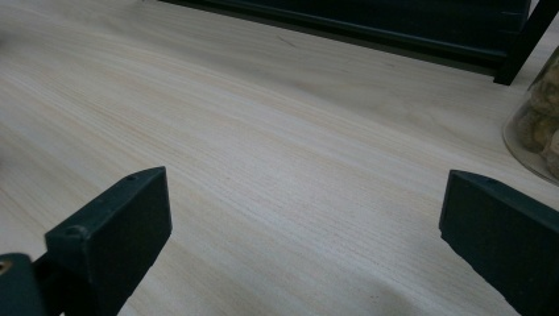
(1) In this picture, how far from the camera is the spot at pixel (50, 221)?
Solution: around 140 millimetres
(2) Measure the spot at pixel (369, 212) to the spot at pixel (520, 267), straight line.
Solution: around 71 millimetres
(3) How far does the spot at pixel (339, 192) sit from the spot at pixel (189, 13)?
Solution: around 274 millimetres
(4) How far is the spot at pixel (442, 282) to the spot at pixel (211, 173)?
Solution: around 117 millimetres
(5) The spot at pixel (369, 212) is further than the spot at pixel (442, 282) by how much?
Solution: around 22 millimetres
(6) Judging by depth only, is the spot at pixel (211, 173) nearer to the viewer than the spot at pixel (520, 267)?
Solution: no
